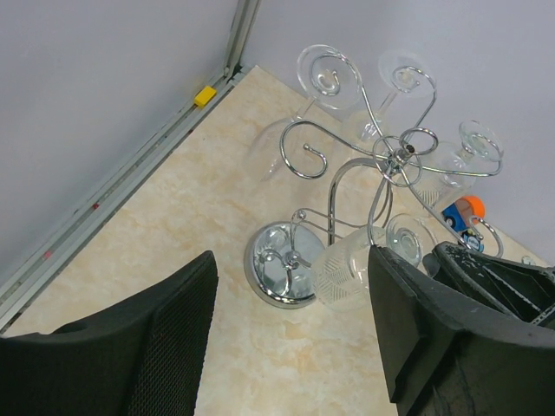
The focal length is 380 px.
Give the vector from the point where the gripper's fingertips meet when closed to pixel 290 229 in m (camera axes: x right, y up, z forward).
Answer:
(0.014, -0.017, 0.489)

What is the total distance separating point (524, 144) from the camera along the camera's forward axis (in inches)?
26.63

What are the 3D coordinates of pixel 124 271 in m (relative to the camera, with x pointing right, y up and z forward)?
(-0.216, -0.091, 0.542)

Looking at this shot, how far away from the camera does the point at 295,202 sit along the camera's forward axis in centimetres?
69.1

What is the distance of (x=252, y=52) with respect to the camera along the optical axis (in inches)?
31.70

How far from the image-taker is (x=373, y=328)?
2.054 feet

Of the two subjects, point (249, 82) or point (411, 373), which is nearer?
point (411, 373)

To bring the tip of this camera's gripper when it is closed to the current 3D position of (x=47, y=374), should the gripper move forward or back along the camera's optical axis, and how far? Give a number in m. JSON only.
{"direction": "back", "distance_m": 0.098}

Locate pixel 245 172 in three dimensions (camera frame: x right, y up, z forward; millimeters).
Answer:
(-56, 64, 685)

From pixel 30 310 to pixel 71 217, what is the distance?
0.15 meters

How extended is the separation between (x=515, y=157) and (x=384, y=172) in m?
0.51

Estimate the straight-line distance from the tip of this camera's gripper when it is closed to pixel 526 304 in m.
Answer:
0.21

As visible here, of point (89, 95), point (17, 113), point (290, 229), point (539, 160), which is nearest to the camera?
point (17, 113)

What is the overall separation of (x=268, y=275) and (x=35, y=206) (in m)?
0.33

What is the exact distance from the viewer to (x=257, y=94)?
782 millimetres

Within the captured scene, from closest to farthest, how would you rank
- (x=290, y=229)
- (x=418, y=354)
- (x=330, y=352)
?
1. (x=418, y=354)
2. (x=330, y=352)
3. (x=290, y=229)

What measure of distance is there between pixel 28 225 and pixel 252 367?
35.8cm

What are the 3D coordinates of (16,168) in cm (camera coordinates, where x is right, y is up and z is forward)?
(-28.1, 4.2, 41.4)

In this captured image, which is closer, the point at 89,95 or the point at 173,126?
the point at 89,95

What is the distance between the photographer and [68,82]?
40.8 centimetres

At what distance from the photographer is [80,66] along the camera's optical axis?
40.8 centimetres

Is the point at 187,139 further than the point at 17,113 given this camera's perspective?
Yes

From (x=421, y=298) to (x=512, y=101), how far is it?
27.26 inches

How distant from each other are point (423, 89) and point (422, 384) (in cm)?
37.9

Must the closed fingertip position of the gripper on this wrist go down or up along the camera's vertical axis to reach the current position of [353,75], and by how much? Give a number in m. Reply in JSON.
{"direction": "up", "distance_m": 0.151}

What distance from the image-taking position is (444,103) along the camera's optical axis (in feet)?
2.27

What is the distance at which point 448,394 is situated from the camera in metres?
0.07
